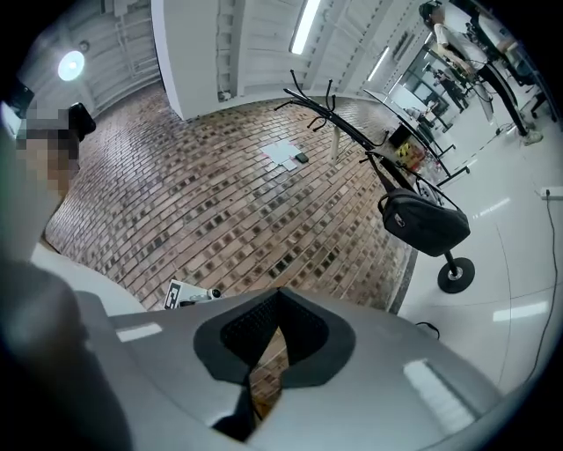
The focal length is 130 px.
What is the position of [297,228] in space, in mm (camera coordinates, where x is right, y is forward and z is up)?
(97, 802, -30)

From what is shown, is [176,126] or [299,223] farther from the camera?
[176,126]

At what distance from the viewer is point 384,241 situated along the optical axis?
0.930 m

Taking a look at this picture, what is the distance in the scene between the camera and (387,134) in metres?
0.526

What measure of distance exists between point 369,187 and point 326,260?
0.864 metres

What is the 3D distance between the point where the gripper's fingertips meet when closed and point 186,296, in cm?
17.7

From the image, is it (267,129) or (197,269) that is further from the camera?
(267,129)

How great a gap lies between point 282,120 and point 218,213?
1201 millimetres

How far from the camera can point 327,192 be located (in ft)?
3.134

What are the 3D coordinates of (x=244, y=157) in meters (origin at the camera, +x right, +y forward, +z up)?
(-0.275, 0.913, 0.496)

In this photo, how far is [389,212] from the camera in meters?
0.554

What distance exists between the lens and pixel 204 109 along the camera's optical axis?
1.003 metres

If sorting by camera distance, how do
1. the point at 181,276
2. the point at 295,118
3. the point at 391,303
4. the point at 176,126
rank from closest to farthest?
the point at 181,276 < the point at 391,303 < the point at 176,126 < the point at 295,118

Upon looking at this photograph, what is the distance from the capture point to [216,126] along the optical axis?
989 millimetres

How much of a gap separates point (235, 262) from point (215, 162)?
2.310ft

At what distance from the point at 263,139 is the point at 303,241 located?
0.908 m

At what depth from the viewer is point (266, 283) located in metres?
0.653

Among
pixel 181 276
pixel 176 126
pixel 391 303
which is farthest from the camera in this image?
pixel 176 126

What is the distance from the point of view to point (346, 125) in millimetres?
603

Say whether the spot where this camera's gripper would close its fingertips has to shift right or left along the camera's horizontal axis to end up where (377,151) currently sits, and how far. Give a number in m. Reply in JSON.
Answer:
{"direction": "right", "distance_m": 0.490}

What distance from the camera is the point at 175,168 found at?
76.2 centimetres

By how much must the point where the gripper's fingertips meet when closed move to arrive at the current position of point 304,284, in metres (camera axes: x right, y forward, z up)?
(0.134, 0.589, -0.283)

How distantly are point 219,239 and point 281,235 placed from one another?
349mm

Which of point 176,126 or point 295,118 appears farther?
point 295,118

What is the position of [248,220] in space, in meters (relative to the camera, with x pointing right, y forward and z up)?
(-0.193, 0.752, 0.017)

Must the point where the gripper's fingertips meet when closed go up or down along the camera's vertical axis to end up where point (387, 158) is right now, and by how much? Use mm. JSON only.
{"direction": "up", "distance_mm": 371}

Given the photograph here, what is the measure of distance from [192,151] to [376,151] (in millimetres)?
1223
